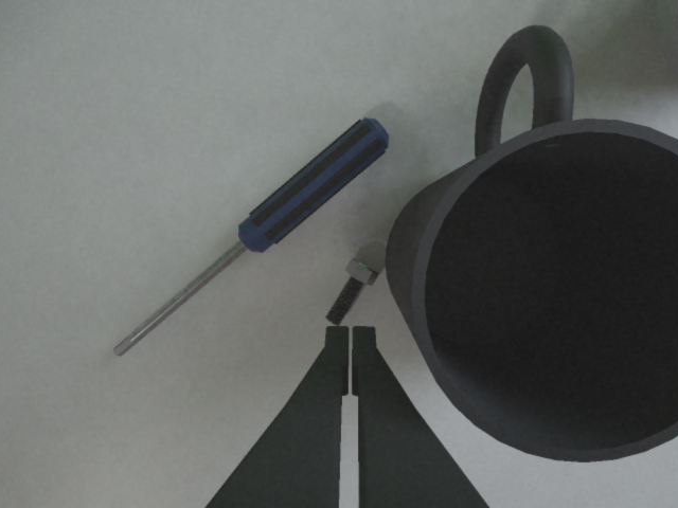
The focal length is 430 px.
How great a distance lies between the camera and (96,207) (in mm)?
206

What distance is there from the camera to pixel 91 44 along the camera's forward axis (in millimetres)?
201

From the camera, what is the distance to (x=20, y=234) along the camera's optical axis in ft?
0.68

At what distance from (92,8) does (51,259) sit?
11.8 centimetres

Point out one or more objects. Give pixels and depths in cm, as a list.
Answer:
- bolt [351, 289]: 19.4 cm
- mug [577, 274]: 17.8 cm
- screwdriver [286, 209]: 18.5 cm

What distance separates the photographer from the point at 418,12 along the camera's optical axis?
19.4 cm

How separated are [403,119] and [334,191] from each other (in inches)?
1.84

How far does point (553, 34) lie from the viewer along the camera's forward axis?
0.12m

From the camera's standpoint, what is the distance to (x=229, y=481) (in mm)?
97

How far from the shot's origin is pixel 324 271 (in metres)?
0.20

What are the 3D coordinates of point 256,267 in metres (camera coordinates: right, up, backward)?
(-0.038, -0.006, -0.204)

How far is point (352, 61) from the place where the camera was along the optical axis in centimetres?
19.6

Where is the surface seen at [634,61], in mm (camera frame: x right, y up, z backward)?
(131, 85, -191)

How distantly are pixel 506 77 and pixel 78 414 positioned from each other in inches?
9.43

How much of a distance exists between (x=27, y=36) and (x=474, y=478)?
29.4 centimetres
